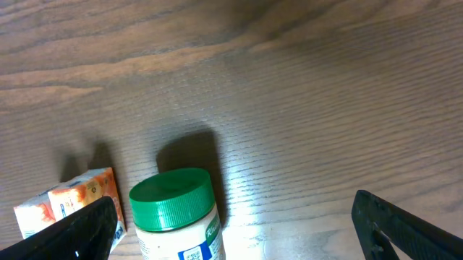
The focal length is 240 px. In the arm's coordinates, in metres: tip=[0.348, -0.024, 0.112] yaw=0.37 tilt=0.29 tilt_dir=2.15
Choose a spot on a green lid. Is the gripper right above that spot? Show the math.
Green lid: at (172, 201)
Spot straight below the gripper: (238, 148)
Error right in the image: about -0.044 m
Error up in the image: about -0.025 m
Image right, in the arm's axes = (cos(yaw), sin(yaw)) = (cos(0.37), sin(0.37)) = (0.932, 0.362)
Image up, in the arm's axes = (-sin(yaw), cos(yaw)) = (-0.362, 0.932)
Move = error right * image right + error up * image up = -0.044 * (0.932, 0.362) + (-0.025) * (-0.362, 0.932) = (-0.032, -0.039) m
Goal = tip + move = (0.348, -0.024) + (-0.032, -0.039) = (0.316, -0.063) m
Distance to move = sqrt((-0.032)^2 + (-0.039)^2) = 0.050 m
Lined up (within 0.02 m)? 0.050 >= 0.02, so no
